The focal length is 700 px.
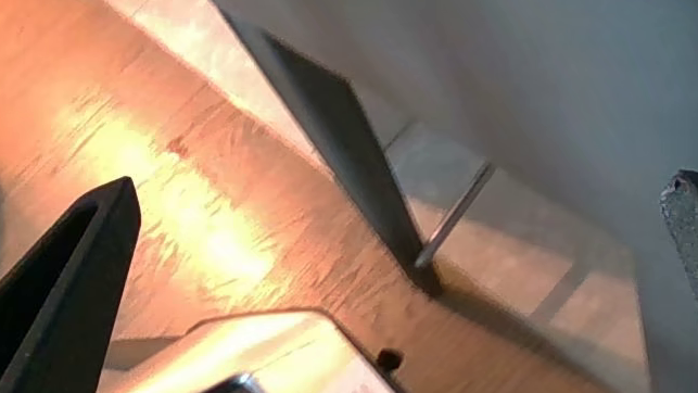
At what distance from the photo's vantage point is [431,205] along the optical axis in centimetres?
94.1

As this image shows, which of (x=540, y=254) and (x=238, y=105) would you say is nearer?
(x=540, y=254)

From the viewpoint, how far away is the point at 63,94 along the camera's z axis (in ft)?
4.490

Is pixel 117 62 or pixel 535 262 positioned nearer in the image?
pixel 535 262

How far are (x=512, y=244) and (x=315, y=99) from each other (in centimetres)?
38.5

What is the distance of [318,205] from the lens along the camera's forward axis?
101.3 centimetres

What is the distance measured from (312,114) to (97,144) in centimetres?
77.6

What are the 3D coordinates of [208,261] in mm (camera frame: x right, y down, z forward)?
(-207, 98, 1043)

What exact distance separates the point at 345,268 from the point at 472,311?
189 mm

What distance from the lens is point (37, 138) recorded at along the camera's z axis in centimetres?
133.5

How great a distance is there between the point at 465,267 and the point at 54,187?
0.779m

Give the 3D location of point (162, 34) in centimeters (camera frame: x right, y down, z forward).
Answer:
(-35.3, -30.7, 134.0)

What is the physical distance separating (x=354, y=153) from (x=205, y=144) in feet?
1.804

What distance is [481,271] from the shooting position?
0.863m

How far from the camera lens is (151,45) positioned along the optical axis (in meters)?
1.337

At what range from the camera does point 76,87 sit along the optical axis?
4.472ft

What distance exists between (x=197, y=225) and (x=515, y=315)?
514 millimetres

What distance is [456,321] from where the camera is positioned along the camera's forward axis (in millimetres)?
846

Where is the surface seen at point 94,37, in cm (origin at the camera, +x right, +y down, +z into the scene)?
(-51.0, -31.9, 141.8)

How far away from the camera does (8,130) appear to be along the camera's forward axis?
4.518 feet
